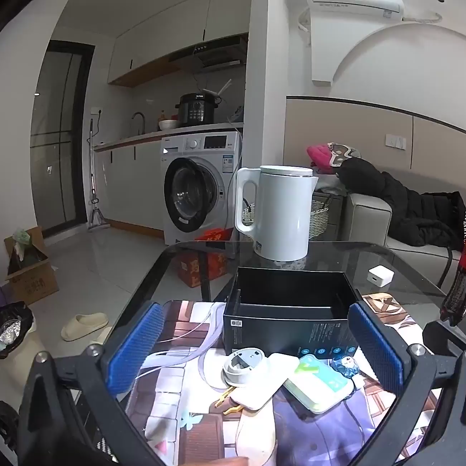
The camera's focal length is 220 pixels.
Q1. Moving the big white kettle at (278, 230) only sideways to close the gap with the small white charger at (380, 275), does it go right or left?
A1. right

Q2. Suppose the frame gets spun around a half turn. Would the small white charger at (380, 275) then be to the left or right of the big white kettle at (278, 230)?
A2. left

